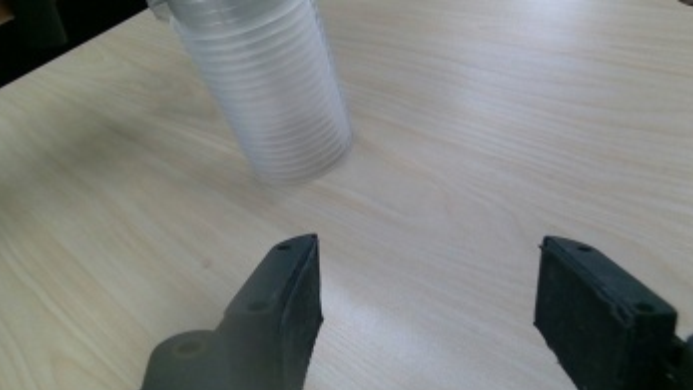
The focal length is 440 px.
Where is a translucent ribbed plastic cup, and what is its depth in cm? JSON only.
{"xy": [254, 43], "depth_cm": 19.9}
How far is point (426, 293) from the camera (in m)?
0.195
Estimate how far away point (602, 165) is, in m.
0.224
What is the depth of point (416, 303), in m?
0.193
